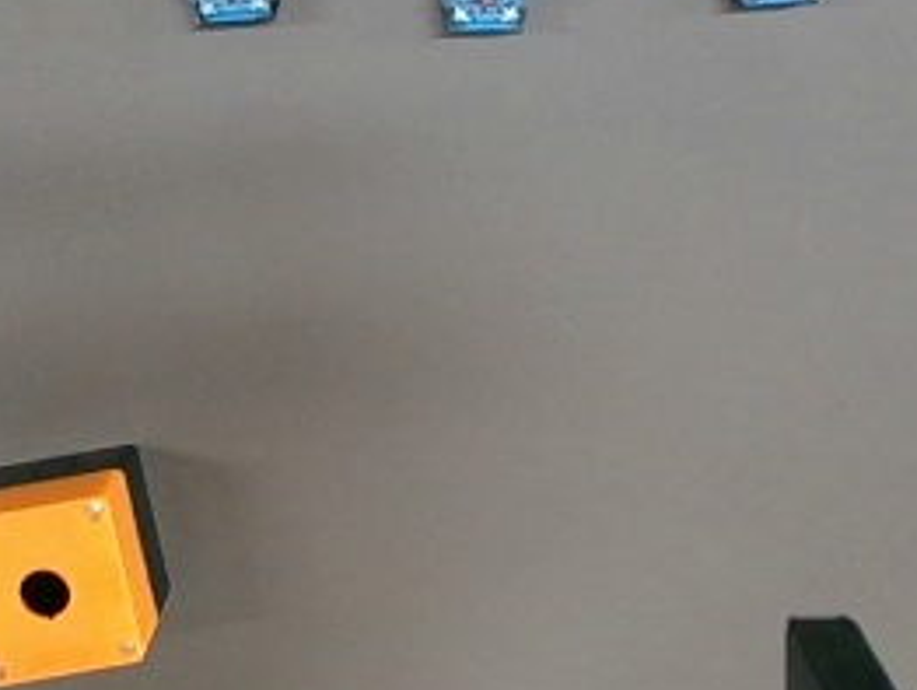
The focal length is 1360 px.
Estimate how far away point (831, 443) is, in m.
0.649
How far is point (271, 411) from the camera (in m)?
0.639
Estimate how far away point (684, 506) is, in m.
0.652
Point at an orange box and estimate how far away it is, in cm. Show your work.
Location: (54, 548)
Endpoints: (37, 464), (78, 670)
Apparent size = √((78 - 37)² + (670 - 464)²) = 210 px
True size ≈ 9.3 cm
Distance = focal length · true size / apparent size = 1360 · 9.3 / 210 = 60.2 cm
